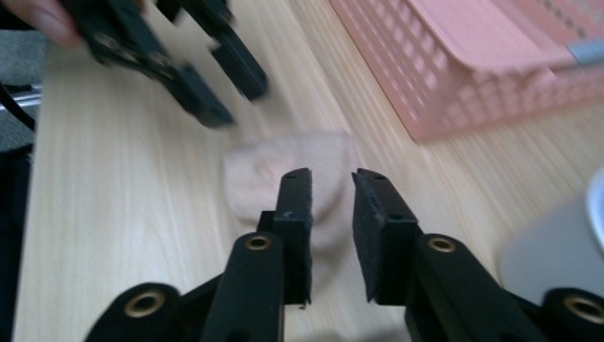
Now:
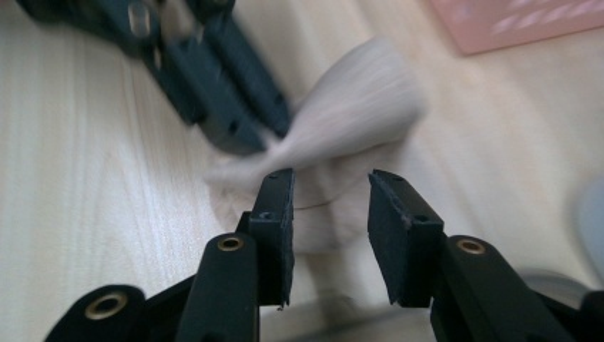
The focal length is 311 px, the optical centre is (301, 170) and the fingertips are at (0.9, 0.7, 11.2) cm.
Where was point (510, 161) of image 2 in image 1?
[453, 224]
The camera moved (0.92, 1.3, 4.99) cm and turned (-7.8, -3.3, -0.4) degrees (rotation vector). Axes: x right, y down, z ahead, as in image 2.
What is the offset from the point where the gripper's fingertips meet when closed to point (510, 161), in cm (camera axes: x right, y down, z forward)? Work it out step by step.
Match in image 1: (453, 224)
Lens distortion: small
Corrected for the turn = (453, 224) rotated by (7.8, 3.3, 0.4) degrees = (473, 183)
Parallax in x = 473 - 510 = -37 px
Pixels from centre = 473 - 301 = 172 px
Depth = (focal length × move right - pixels from centre × move ahead) / parallax = (311 × 0.92 - 172 × 4.99) / (-37) = (286.12 - 858.28) / (-37) = -572.16 / (-37) = 15.5 cm
Right of the camera = (x - centre x) × depth / focal length = (510 - 301) × 15.5 / 311 = 10.4 cm
Down from the camera = (y - centre y) × depth / focal length = (161 - 170) × 15.5 / 311 = -0.4 cm
From the fingertips = (right, down, depth) - fingertips = (10.4, -0.4, 15.5) - (0.9, 0.7, 11.2) = (9.5, -1.1, 4.3) cm
Between the fingers? no
